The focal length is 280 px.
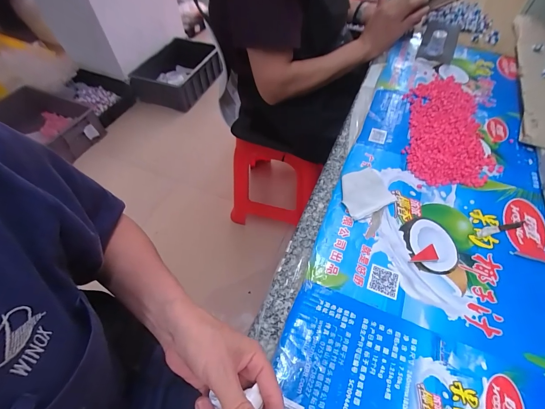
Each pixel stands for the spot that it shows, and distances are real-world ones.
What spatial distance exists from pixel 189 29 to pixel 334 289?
2174 millimetres

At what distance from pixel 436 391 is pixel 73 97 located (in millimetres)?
1925

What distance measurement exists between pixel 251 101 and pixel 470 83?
487mm

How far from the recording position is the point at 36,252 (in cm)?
19.4

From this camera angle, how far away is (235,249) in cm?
124.9

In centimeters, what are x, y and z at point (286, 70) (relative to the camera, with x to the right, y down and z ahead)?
(2.9, -28.2, 58.6)

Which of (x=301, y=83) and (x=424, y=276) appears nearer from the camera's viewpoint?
(x=424, y=276)

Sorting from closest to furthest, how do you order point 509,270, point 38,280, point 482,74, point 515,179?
point 38,280 < point 509,270 < point 515,179 < point 482,74

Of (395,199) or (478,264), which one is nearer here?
(478,264)

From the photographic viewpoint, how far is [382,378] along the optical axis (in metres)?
0.286

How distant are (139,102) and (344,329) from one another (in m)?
1.675

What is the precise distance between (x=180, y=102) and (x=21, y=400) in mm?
1619

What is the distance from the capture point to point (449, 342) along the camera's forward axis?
30.4 cm

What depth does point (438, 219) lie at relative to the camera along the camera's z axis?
391mm

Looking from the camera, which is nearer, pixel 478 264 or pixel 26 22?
pixel 478 264

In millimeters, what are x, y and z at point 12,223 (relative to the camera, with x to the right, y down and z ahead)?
(-171, 12, 184)

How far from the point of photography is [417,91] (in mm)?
544

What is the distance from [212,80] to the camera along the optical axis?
184.4cm

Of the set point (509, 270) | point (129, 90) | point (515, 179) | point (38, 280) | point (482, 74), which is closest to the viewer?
point (38, 280)

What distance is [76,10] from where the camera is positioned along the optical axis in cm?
129.1

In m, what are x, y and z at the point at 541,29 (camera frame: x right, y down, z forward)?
(0.620, -0.402, 0.643)

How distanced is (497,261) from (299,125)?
54.2 cm

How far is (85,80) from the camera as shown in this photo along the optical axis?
1593 millimetres
